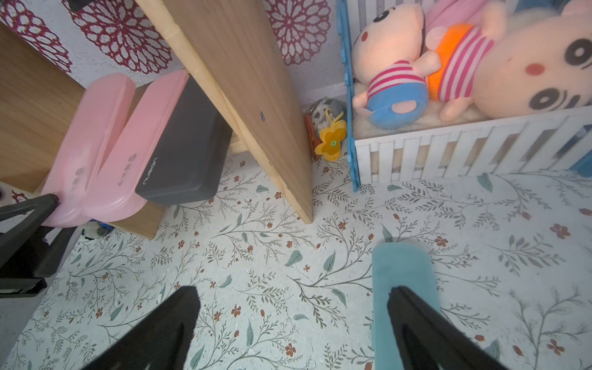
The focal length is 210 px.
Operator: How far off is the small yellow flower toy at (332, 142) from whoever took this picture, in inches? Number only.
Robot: 15.7
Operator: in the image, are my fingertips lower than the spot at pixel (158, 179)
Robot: yes
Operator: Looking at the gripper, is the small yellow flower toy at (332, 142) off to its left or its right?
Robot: right
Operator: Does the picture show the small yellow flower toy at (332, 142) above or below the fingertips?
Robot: above
